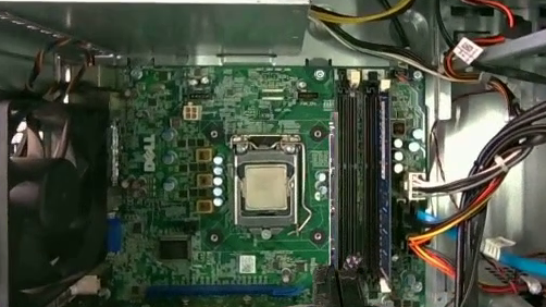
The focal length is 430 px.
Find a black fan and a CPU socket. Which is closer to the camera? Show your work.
Black fan: pixel (35, 159), depth ≈ 19.3 cm
CPU socket: pixel (270, 161), depth ≈ 31.0 cm
Comparison: 19.3 < 31.0
Closer: black fan
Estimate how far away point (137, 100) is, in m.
0.311
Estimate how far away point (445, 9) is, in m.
0.328
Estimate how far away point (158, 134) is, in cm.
31.1
